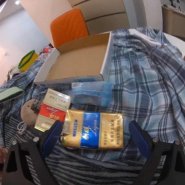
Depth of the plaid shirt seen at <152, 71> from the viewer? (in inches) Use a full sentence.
Looking through the camera, the plaid shirt seen at <152, 71> is about 5.9 in away.
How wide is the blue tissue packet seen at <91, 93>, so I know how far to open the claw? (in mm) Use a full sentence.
The breadth of the blue tissue packet seen at <91, 93> is about 41 mm.
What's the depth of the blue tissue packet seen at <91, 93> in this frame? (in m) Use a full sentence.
Relative to the camera, the blue tissue packet seen at <91, 93> sits at a depth of 0.141 m.
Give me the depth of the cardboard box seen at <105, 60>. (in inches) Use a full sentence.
The cardboard box seen at <105, 60> lies at roughly 6.3 in from the camera.
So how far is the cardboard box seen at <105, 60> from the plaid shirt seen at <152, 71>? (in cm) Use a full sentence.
The distance from the cardboard box seen at <105, 60> to the plaid shirt seen at <152, 71> is 10.3 cm.
